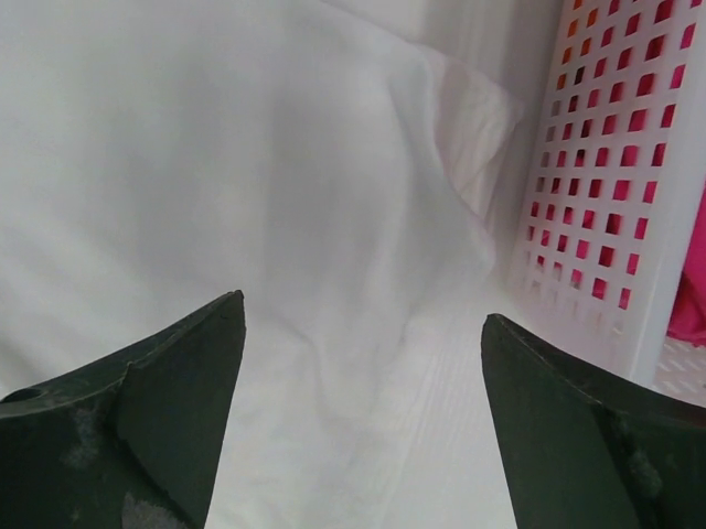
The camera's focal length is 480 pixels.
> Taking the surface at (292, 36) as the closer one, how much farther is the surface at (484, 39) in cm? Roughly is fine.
~3cm
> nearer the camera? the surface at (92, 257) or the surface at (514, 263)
the surface at (92, 257)
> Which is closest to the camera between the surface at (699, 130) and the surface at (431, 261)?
the surface at (699, 130)
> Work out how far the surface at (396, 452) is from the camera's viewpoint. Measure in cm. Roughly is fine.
~23cm
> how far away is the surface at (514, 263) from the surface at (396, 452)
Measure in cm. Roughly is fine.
~11cm
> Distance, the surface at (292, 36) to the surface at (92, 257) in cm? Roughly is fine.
~11cm
